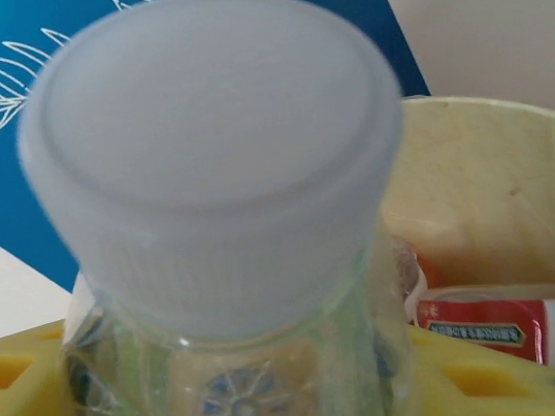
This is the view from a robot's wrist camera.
> If this photo were mirrored left-to-right, would the red label at 512,327 appear on the left or right of the bottle at 211,134?
left
> Suppose the red label at 512,327 and the bottle at 211,134 switched positions. On which side of the bottle at 211,134 would the red label at 512,327 then be, left or right?
left
> Suppose a radar at the camera lens pinged once. Would the echo off the bottle at 211,134 arrive after the echo off the red label at 512,327?
no
> First claim: the bottle at 211,134 is nearer the camera than the red label at 512,327. Second claim: the red label at 512,327 is nearer the camera than the bottle at 211,134. Which is true, the first claim or the second claim?
the first claim
